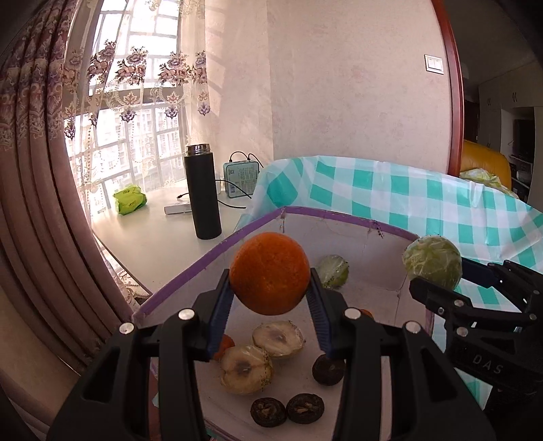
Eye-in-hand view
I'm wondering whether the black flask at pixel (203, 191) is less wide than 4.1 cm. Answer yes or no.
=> No.
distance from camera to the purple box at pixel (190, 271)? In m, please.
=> 0.231
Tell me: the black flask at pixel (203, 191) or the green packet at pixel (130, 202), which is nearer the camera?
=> black flask
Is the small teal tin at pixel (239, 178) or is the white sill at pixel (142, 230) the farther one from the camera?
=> small teal tin
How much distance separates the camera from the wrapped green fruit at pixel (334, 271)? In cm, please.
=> 31.7
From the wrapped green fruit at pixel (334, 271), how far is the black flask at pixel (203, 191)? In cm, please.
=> 31.3
